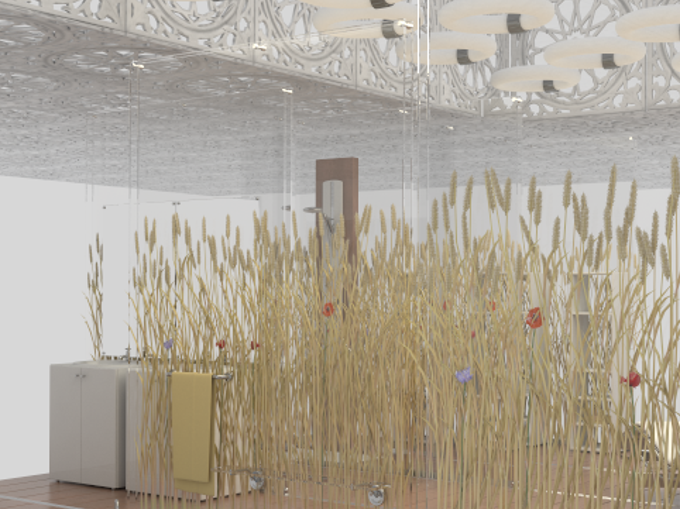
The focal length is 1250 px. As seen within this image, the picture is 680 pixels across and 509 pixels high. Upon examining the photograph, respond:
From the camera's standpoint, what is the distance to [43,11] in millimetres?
6726

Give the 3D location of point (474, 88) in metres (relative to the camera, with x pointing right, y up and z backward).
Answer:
(0.46, 0.58, -4.45)

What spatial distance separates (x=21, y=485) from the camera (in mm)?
8113

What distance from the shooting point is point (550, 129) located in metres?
4.29

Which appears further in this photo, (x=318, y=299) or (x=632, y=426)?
(x=318, y=299)

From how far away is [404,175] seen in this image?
19.9 feet

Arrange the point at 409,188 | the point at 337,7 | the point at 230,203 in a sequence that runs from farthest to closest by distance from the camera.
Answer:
the point at 337,7
the point at 230,203
the point at 409,188

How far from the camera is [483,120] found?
4.43 m

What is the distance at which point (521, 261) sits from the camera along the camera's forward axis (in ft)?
14.2

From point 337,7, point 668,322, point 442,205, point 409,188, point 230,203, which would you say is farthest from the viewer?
point 337,7

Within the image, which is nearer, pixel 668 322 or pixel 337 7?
pixel 668 322

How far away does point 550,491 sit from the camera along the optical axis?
4250 millimetres

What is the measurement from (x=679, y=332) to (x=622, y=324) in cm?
18

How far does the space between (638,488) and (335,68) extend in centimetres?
293

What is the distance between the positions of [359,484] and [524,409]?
179 cm

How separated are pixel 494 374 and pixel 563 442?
0.33 m

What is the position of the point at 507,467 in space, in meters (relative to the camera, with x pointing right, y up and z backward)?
(0.57, -0.73, -4.34)

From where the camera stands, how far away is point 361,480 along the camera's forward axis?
6139 mm

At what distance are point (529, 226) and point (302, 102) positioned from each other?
2.34 metres

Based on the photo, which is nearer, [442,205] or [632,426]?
[632,426]

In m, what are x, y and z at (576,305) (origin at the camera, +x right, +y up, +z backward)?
(0.77, -0.17, -4.22)

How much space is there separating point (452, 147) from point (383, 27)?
1811 mm

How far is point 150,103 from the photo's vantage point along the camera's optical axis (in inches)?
275
